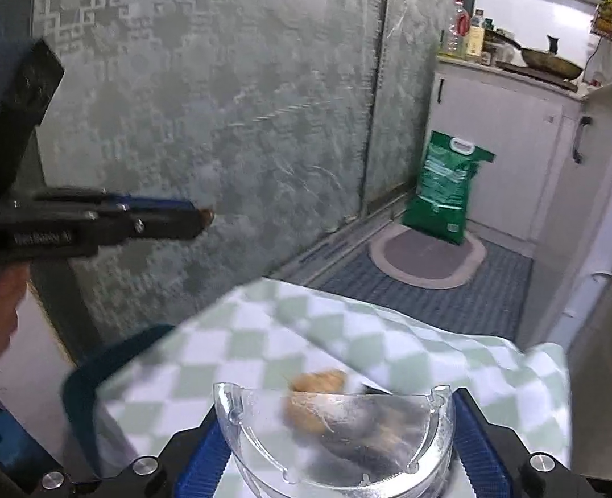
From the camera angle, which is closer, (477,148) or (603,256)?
(603,256)

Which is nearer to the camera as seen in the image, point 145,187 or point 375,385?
point 375,385

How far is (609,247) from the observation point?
1.276ft

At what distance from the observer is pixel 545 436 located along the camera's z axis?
162mm

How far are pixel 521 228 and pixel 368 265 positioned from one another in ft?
2.310

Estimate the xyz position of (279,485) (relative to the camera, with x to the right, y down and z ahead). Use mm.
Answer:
(-10, 72, 90)

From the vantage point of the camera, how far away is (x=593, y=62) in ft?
3.478

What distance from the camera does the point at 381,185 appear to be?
132.1 cm

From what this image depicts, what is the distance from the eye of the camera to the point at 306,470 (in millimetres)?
91

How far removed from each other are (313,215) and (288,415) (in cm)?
87.0

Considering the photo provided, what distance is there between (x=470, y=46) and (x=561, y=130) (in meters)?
0.496

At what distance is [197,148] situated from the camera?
1.892 ft

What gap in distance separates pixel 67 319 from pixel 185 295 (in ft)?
0.866

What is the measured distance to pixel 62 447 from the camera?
1.379 ft

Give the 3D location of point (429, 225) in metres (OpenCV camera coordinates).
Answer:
(0.494, -0.103, 1.356)

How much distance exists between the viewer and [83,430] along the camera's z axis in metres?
0.355

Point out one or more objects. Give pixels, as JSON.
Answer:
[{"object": "patterned glass partition", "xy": [207, 117]}, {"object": "clear plastic cup", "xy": [337, 463]}]

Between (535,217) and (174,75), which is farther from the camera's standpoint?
(535,217)
